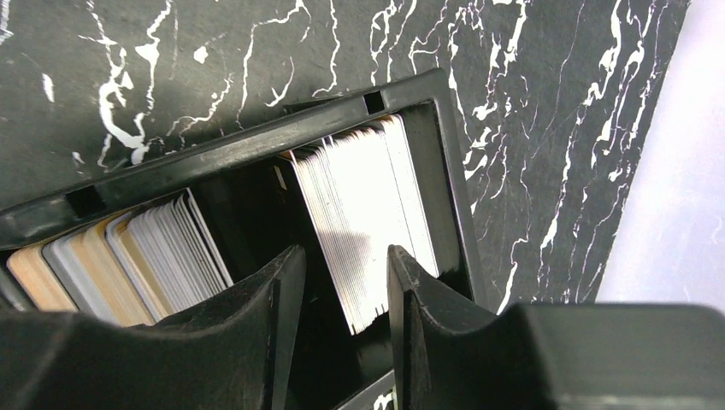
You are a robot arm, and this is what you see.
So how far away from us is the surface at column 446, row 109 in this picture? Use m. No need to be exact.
0.15 meters
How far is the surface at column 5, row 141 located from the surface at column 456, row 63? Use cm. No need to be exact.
23 centimeters
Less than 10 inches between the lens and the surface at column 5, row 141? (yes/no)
yes
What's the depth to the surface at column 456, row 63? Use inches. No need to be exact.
9 inches
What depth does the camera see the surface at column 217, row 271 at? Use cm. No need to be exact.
15 centimeters
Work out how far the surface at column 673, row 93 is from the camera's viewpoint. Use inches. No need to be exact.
15 inches
